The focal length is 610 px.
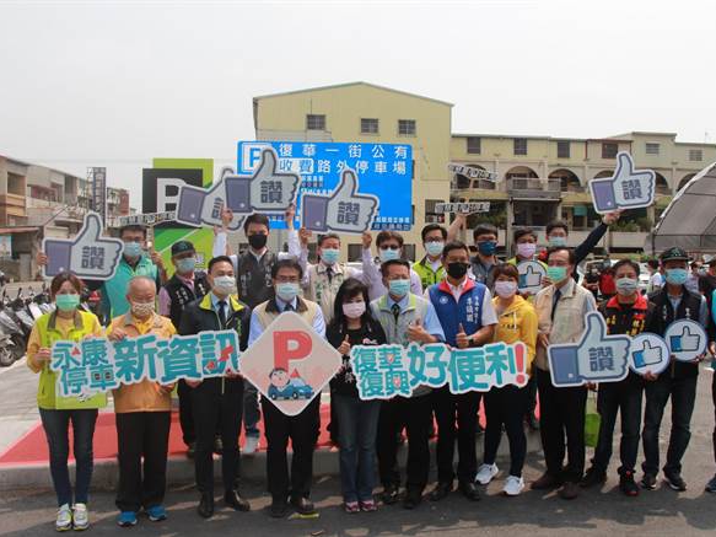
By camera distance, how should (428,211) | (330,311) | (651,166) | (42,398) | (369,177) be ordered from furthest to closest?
(651,166), (428,211), (369,177), (330,311), (42,398)

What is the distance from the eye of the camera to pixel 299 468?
4354 millimetres

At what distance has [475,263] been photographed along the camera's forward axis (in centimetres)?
563

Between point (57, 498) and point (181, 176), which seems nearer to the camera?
point (57, 498)

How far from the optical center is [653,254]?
12.1 m

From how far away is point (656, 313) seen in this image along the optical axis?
15.5 ft

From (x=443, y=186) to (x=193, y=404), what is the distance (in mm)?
30855

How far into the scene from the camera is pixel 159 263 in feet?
18.2

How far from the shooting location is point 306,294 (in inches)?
208

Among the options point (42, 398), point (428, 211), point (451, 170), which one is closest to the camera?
point (42, 398)

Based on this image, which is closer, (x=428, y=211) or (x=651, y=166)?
(x=428, y=211)

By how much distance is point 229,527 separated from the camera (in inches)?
163

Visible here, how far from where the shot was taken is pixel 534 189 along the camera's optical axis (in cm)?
4094

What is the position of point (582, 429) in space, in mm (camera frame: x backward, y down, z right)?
(-4706, 1248, 1743)

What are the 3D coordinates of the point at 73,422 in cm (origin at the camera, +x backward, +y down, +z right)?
(-415, 105, -194)

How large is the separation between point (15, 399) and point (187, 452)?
397 cm

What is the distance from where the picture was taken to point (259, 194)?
561 centimetres

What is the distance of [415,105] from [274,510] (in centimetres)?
3368

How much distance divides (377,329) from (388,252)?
0.86m

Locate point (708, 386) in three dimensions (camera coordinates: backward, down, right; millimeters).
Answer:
(-8935, 1738, 5161)

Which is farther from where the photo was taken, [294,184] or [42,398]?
[294,184]

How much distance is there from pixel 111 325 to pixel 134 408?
631 millimetres

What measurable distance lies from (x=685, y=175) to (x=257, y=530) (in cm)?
4777
